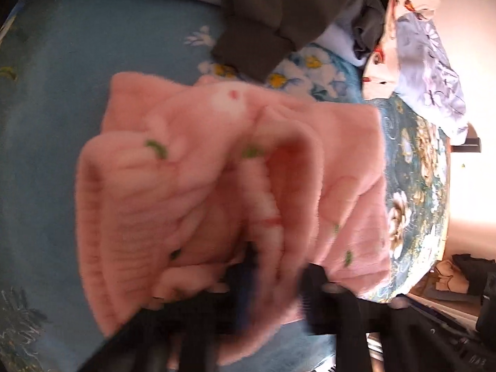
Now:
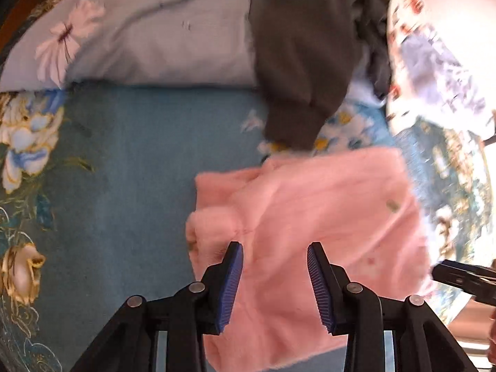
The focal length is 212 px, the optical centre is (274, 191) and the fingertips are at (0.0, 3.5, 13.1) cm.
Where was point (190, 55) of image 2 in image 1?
out of view
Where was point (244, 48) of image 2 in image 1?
out of view
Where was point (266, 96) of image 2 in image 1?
[227, 14]
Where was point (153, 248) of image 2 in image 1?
[49, 178]
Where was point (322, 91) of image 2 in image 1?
[294, 21]
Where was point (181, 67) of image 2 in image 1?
out of view
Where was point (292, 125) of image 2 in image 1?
[247, 48]
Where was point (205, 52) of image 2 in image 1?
out of view
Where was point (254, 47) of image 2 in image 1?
out of view
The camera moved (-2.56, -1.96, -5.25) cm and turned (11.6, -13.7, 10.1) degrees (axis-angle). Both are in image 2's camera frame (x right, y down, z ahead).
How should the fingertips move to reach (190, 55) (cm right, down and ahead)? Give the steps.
Match in image 1: out of view, so can't triangulate
Depth ≈ 20.9 cm
Right of the camera ≈ -10.4 cm
Down from the camera ≈ -16.7 cm
From the fingertips = (right, down, depth) - fingertips = (-10.4, -16.7, 20.9) - (0.0, 3.5, 13.1) = (-10.4, -20.2, 7.8) cm
Between the fingers? no
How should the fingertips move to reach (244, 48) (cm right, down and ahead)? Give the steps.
Match in image 1: out of view, so can't triangulate
Depth ≈ 22.3 cm
Right of the camera ≈ -3.8 cm
Down from the camera ≈ -18.1 cm
From the fingertips = (right, down, depth) - fingertips = (-3.8, -18.1, 22.3) - (0.0, 3.5, 13.1) = (-3.8, -21.6, 9.2) cm
Between the fingers? no
